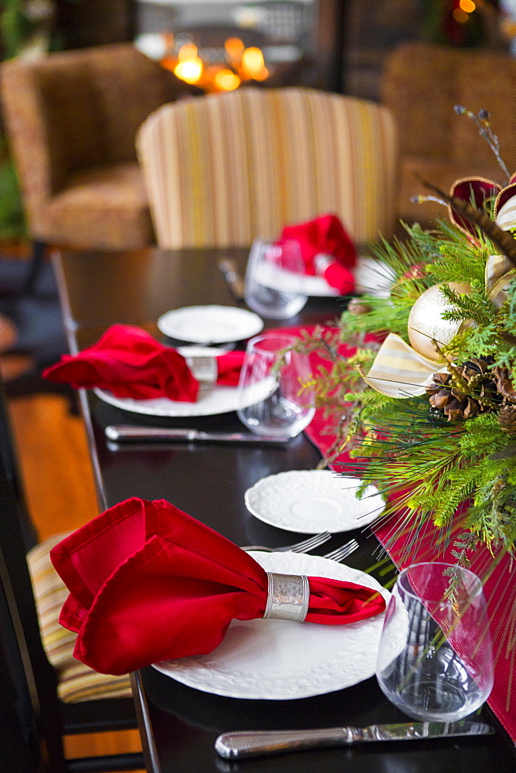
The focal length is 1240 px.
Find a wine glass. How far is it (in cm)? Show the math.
Location: (436, 644)
Edges: (435, 720), (436, 562)
Apparent size = √((436 − 435)² + (720 − 562)²) = 158 px
Actual size ≈ 12.4 cm
Distance = focal length × actual size ÷ apparent size = 1240 × 12.4 ÷ 158 = 97.3 cm
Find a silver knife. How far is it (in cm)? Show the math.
Location: (340, 737)
Edges: (215, 746), (493, 727)
Apparent size = √((493 − 215)² + (746 − 727)²) = 279 px
Actual size ≈ 22.2 cm
Distance = focal length × actual size ÷ apparent size = 1240 × 22.2 ÷ 279 = 98.7 cm
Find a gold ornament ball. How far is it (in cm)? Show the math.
Location: (432, 321)
Edges: (422, 354), (449, 282)
Apparent size = √((449 − 422)² + (354 − 282)²) = 77 px
Actual size ≈ 7.4 cm
Distance = focal length × actual size ÷ apparent size = 1240 × 7.4 ÷ 77 = 119.2 cm
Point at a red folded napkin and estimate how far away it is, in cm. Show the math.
Location: (171, 588)
Edges: (64, 581), (384, 602)
Apparent size = √((384 − 64)² + (602 − 581)²) = 321 px
Actual size ≈ 28.0 cm
Distance = focal length × actual size ÷ apparent size = 1240 × 28.0 ÷ 321 = 108.2 cm
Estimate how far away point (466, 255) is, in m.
1.169
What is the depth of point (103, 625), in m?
1.031
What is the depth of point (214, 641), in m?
1.042
